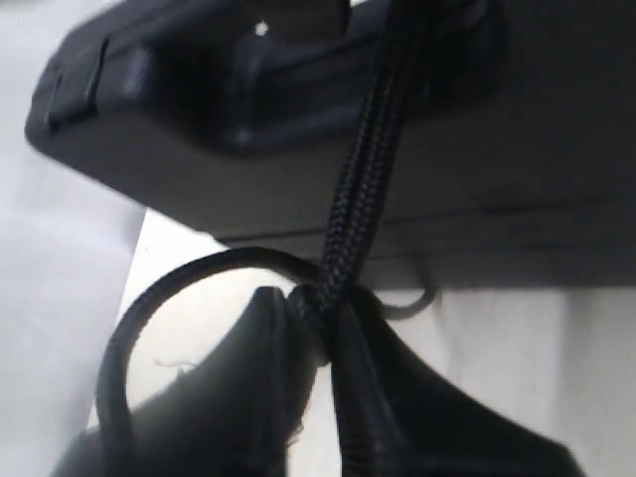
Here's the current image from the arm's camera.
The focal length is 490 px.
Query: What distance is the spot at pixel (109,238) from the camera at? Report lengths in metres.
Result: 0.527 m.
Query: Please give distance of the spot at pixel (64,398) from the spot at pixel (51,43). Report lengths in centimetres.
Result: 35.4 cm.
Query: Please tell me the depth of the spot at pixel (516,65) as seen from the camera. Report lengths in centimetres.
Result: 11.5 cm.
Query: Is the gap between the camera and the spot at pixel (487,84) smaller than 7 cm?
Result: No.
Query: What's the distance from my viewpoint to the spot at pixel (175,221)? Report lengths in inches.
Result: 9.8 in.
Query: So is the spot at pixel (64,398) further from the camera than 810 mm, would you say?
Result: No.
